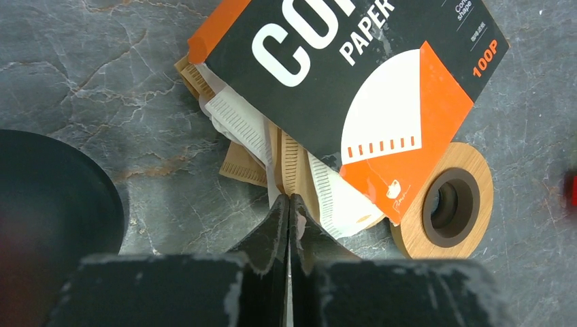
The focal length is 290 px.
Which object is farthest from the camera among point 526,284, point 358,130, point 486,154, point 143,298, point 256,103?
point 526,284

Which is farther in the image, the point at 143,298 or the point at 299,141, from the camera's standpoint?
the point at 299,141

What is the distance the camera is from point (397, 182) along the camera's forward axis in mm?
160

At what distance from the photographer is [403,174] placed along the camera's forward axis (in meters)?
0.16

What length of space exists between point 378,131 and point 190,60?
9.4 centimetres

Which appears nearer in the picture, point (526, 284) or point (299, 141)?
point (299, 141)

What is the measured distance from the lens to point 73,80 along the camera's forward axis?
0.14 meters

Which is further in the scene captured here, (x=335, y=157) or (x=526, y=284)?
(x=526, y=284)

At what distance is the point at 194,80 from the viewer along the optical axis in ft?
0.45

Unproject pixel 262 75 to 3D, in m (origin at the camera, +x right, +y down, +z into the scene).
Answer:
(-0.013, -0.037, 0.121)

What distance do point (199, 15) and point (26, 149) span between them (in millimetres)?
104

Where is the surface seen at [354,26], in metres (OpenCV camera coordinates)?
(0.028, -0.063, 0.134)

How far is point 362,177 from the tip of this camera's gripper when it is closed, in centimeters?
3.9

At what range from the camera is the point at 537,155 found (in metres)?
0.30

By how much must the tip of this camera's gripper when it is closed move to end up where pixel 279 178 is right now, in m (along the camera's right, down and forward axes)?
(-0.004, -0.012, -0.008)

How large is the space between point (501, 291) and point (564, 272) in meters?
0.12

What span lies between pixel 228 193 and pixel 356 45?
0.353 feet

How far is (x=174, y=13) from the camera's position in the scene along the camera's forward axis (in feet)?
0.51

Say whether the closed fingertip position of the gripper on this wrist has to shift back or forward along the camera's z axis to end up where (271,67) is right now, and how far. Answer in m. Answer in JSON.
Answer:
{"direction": "back", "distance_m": 0.027}

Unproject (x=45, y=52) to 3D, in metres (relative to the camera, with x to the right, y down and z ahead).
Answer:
(-0.115, -0.052, 0.135)

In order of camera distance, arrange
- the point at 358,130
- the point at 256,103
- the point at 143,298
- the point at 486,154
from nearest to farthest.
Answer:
the point at 143,298
the point at 256,103
the point at 358,130
the point at 486,154

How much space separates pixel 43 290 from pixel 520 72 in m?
0.39

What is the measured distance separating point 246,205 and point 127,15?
0.391 ft

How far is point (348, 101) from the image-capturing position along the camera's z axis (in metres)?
0.14

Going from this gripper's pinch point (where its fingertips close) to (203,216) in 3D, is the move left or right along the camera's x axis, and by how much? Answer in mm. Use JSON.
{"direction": "left", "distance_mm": 50}

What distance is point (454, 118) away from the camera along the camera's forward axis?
16.8 cm

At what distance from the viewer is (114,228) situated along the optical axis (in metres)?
0.15
